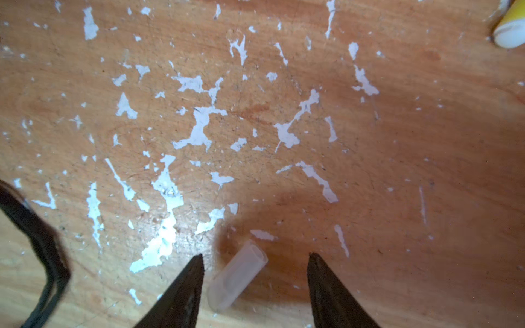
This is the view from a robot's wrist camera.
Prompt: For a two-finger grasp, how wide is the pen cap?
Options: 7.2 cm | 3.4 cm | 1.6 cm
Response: 1.6 cm

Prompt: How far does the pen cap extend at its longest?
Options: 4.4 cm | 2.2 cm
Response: 4.4 cm

